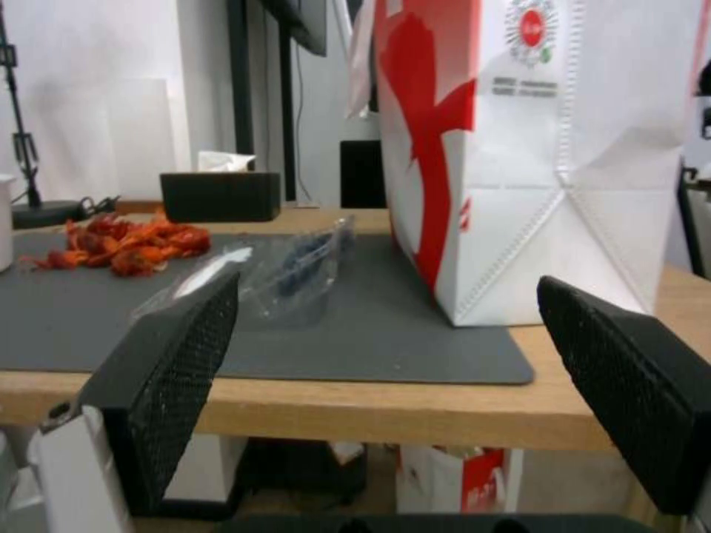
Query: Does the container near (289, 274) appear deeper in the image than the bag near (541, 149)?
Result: yep
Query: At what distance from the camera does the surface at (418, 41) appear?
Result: That's 0.337 metres.
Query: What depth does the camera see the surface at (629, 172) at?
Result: About 0.314 metres.
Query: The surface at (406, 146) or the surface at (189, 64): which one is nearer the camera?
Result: The nearer one is the surface at (406, 146).
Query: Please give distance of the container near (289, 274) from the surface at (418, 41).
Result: My estimate is 0.222 metres.
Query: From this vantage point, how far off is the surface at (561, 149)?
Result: I'd estimate 0.307 metres.
